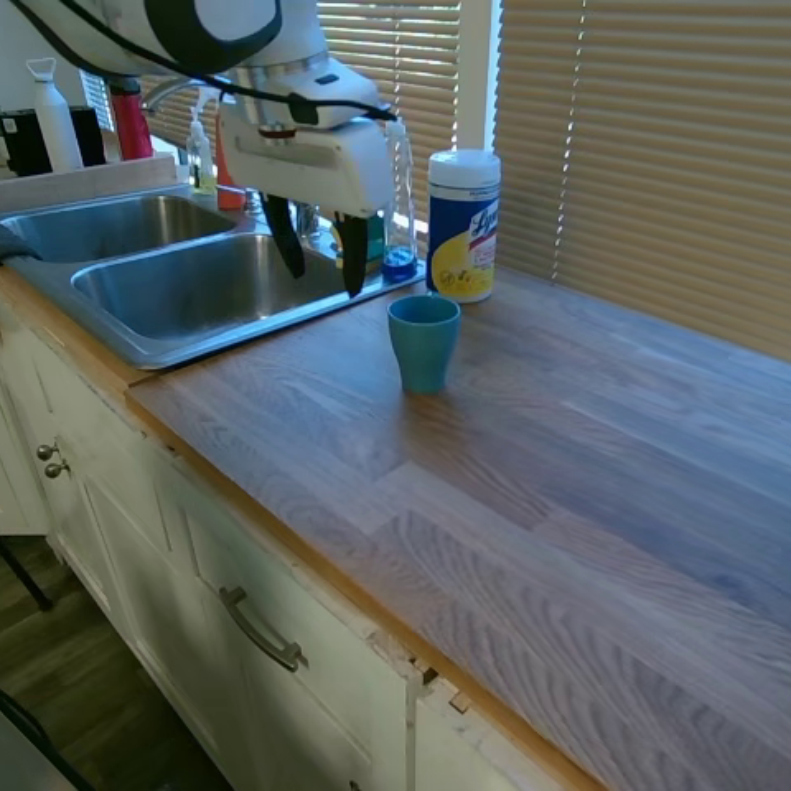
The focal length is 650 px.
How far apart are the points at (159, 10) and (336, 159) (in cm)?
17.3
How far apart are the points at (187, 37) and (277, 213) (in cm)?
23.2
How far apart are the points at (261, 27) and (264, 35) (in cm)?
0.7
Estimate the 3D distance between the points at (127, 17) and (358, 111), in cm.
17.5
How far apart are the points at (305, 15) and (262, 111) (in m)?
0.080
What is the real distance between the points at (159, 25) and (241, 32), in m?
0.055
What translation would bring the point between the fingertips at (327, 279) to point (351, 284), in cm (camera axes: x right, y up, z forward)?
3.0, -1.2, -4.1
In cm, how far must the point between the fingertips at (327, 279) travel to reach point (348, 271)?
5.7
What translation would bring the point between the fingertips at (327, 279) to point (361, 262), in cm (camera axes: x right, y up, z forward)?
4.0, 0.8, -4.4
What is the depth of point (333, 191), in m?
0.576
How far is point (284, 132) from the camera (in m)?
0.563
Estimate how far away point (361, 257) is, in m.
0.637
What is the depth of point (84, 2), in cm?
45.2
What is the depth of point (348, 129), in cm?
53.0
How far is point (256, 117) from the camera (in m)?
0.550
